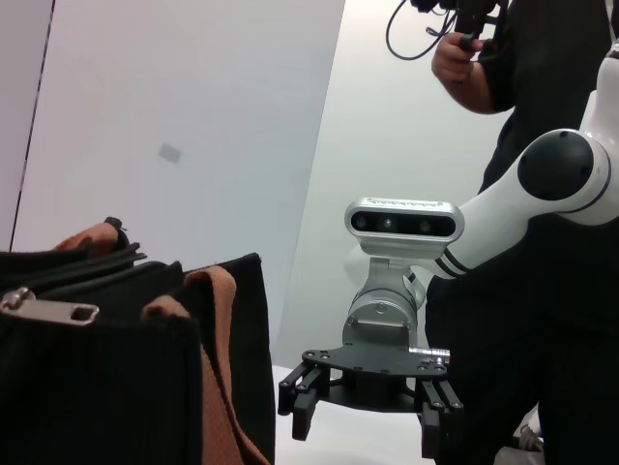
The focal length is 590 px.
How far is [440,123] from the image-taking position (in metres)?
1.798

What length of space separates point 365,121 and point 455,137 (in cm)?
27.7

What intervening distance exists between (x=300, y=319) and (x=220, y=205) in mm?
1026

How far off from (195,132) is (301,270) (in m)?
1.019

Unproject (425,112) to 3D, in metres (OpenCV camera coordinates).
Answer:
(0.370, -0.372, 1.796)

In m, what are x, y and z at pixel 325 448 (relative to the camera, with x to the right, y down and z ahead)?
(0.022, 0.208, 0.580)

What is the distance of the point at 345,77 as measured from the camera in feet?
5.889

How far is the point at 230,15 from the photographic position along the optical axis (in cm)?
83.2

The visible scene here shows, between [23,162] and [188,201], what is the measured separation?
0.784 ft

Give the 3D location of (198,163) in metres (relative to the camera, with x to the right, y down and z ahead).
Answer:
(-0.150, -0.103, 0.848)

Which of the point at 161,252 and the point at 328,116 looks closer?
the point at 161,252

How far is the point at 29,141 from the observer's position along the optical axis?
0.851m

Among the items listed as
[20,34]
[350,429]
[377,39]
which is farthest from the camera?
[377,39]

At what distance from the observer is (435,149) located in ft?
5.917

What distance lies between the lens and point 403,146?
1803 millimetres

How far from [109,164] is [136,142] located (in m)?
0.050

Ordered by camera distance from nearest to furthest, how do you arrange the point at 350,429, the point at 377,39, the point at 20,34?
the point at 350,429, the point at 20,34, the point at 377,39

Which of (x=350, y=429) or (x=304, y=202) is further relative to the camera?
(x=304, y=202)

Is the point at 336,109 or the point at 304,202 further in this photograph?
the point at 336,109

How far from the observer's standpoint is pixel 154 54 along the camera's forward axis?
0.839m

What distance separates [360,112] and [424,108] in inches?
7.61

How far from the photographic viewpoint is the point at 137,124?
846 millimetres

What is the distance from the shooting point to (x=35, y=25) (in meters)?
0.810
